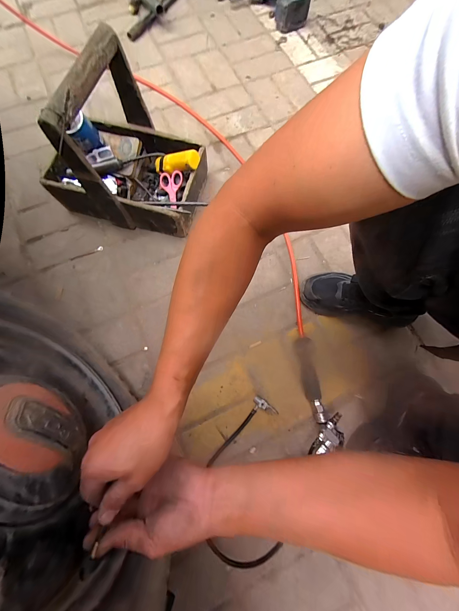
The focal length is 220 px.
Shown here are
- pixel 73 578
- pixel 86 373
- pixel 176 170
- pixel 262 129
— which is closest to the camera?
pixel 73 578

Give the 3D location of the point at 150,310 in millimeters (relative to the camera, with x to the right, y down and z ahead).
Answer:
(-195, 13, 558)

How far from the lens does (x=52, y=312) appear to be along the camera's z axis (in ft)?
1.798

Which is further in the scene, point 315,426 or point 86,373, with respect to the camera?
point 315,426

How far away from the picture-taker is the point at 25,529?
0.632 feet

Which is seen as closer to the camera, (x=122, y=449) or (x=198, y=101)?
(x=122, y=449)

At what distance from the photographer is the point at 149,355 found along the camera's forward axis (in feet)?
1.745

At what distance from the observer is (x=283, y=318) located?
0.554 metres

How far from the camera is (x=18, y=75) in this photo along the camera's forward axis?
73.3 centimetres

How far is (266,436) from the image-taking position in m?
0.490

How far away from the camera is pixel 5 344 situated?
0.313m

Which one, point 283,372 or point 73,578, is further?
point 283,372

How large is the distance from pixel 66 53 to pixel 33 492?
4.059ft

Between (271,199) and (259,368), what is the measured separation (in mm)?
418

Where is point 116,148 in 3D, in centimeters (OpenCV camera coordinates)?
(-30.7, -42.6, 60.8)

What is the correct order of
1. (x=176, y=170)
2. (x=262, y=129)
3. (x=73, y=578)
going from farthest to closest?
(x=262, y=129)
(x=176, y=170)
(x=73, y=578)

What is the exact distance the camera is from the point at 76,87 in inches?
14.53

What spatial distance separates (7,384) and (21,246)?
529mm

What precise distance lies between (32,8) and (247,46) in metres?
0.827

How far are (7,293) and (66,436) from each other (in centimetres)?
23.1

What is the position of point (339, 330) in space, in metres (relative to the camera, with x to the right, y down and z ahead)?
(0.267, 0.061, 0.544)

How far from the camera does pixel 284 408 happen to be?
0.509 m

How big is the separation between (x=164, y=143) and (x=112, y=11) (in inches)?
31.70
